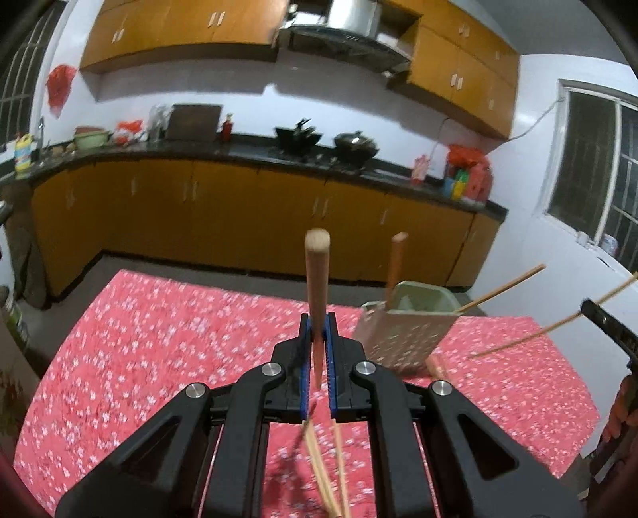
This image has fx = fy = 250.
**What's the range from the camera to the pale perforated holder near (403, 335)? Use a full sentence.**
The pale perforated holder near (403, 335) is at a depth of 0.30 m.

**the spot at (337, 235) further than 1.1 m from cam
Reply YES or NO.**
YES.

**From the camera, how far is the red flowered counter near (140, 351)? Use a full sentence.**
In this image, the depth of the red flowered counter near (140, 351) is roughly 0.27 m.

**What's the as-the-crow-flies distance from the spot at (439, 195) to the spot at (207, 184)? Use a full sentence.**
In the real scene, the spot at (439, 195) and the spot at (207, 184) are separated by 1.48 m, point to point.

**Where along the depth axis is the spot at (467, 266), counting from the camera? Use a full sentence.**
The camera depth at the spot at (467, 266) is 1.83 m.

